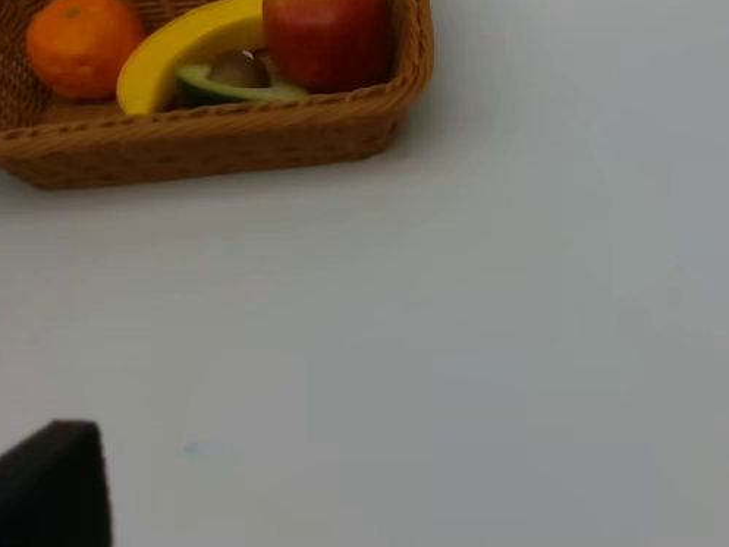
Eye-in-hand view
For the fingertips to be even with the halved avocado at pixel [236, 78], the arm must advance 41.8 centimetres.
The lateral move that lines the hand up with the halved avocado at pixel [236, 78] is 11.7 centimetres to the left.
